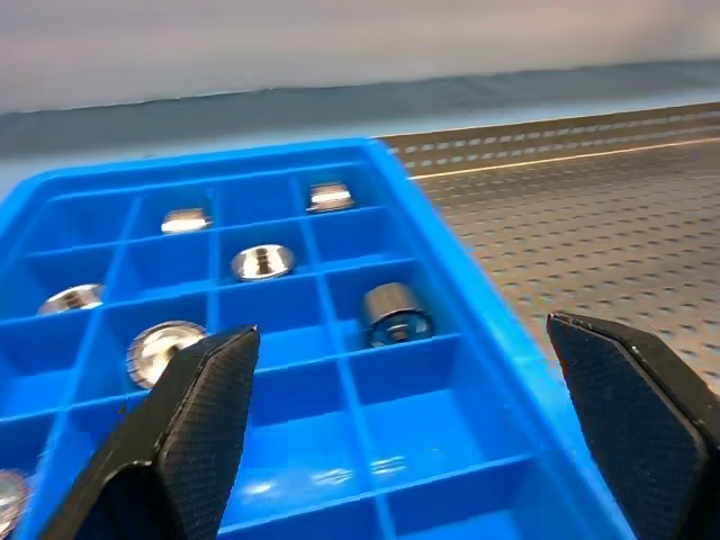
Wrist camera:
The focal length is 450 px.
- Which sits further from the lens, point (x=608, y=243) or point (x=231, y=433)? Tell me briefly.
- Point (x=608, y=243) is the farther one.
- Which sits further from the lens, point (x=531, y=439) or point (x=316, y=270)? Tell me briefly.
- Point (x=316, y=270) is the farther one.
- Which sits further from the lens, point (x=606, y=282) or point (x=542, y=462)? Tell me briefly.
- Point (x=606, y=282) is the farther one.
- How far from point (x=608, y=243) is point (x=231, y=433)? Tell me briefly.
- Estimated: 35.2 centimetres.
